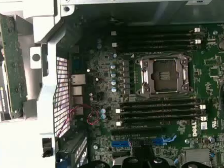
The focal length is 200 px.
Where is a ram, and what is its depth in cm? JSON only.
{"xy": [12, 68], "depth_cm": 31.2}
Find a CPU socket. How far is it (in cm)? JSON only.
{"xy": [164, 75], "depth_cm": 36.2}
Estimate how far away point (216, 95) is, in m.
0.366
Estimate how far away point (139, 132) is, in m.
0.360
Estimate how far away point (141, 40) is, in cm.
36.3
